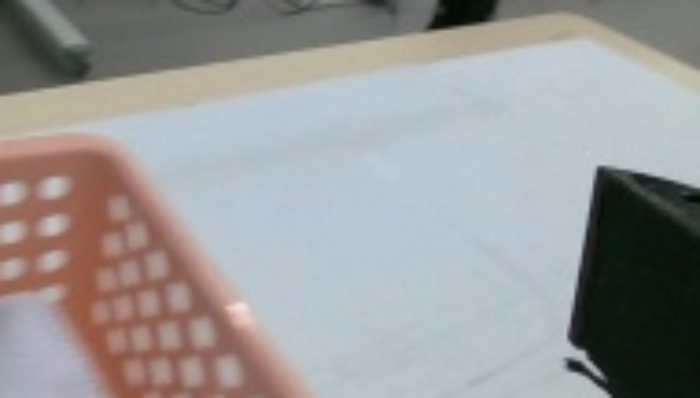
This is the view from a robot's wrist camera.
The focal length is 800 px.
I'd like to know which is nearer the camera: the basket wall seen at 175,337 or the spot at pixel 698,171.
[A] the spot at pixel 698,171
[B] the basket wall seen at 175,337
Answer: B
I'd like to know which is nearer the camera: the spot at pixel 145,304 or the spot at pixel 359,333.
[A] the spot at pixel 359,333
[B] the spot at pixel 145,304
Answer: B
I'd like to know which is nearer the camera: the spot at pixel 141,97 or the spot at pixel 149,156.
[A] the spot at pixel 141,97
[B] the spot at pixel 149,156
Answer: B
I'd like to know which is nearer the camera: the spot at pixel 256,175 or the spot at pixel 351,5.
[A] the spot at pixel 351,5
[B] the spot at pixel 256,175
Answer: B
